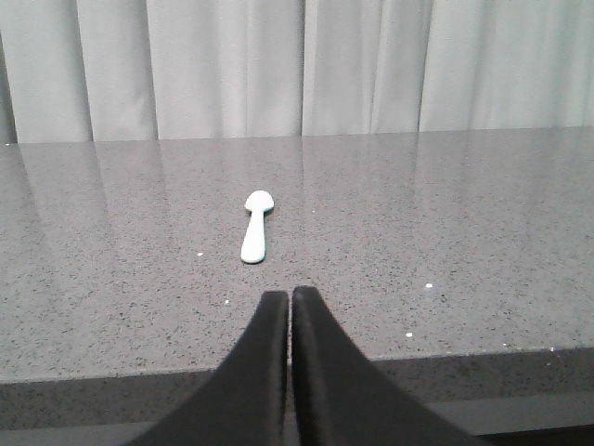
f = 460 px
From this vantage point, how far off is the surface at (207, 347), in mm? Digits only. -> 307
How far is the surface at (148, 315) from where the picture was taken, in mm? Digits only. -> 343
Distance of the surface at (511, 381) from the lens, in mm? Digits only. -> 306
